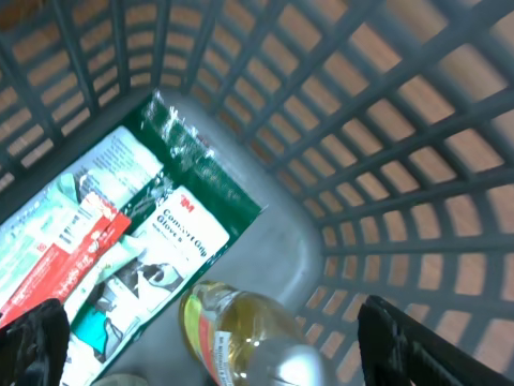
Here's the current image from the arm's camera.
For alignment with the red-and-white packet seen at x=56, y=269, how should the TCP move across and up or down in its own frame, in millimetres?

Left by 101 millimeters and down by 67 millimeters

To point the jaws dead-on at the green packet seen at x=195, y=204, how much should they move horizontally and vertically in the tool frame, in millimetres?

Left by 17 millimeters and down by 60 millimeters

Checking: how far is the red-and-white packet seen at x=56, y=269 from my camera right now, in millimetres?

219 millimeters

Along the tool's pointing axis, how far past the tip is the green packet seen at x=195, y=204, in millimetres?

181 millimeters

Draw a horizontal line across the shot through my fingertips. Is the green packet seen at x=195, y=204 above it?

Yes

